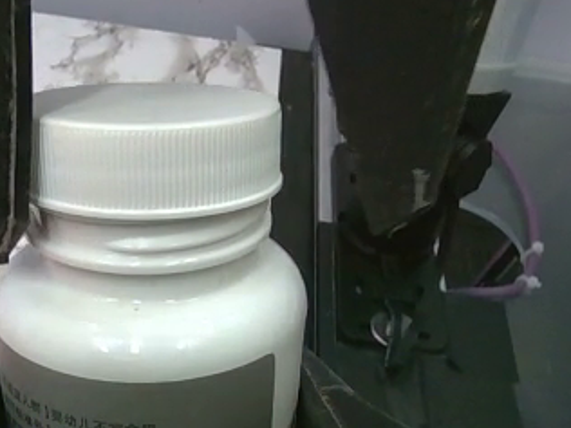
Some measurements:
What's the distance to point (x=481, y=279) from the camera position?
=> Approximately 0.516m.
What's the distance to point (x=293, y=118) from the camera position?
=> Approximately 0.620m.
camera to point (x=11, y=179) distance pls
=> About 0.088m.
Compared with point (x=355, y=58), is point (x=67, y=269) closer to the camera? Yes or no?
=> Yes.
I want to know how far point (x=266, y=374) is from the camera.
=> Depth: 0.100m.
